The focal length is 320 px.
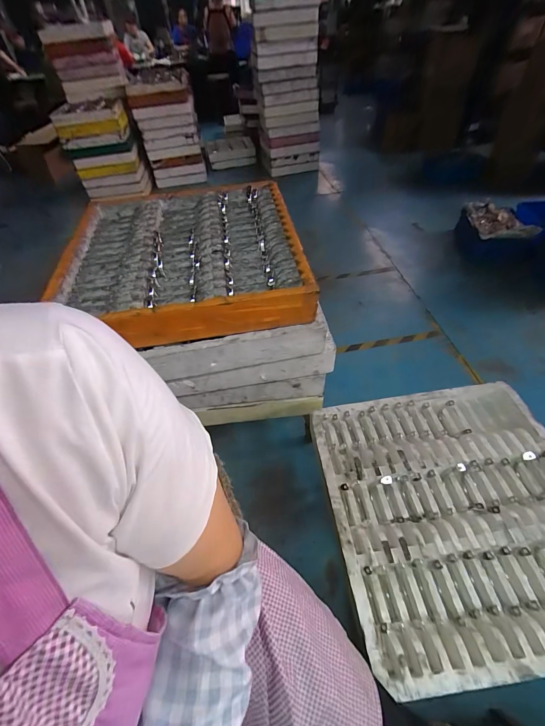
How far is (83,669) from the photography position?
0.598ft

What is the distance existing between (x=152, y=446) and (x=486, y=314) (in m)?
2.401

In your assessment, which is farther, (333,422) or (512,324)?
(512,324)

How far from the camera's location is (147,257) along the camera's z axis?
746mm

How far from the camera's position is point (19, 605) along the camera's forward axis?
0.158 m

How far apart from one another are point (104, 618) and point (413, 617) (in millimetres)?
617

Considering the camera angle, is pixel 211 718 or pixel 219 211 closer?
pixel 211 718

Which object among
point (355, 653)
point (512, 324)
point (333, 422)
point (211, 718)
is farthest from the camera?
point (512, 324)

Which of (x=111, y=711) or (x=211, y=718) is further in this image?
(x=211, y=718)

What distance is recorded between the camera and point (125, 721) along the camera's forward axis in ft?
0.706

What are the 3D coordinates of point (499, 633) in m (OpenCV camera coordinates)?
(0.390, 0.467, 0.552)

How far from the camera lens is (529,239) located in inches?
85.37

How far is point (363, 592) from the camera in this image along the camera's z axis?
0.598 m

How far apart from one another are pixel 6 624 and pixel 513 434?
948 mm

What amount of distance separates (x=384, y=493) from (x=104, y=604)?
66.7 cm

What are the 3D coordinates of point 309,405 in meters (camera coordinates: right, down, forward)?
(0.106, 0.121, 0.908)

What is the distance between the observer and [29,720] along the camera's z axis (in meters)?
0.169

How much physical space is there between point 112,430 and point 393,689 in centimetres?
65.2

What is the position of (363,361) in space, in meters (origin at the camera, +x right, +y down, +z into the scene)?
(0.519, -0.006, 1.821)

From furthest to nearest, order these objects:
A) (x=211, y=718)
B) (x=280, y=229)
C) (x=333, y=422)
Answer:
(x=333, y=422) → (x=280, y=229) → (x=211, y=718)

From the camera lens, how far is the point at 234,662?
0.861 ft

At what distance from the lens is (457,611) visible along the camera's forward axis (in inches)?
22.91
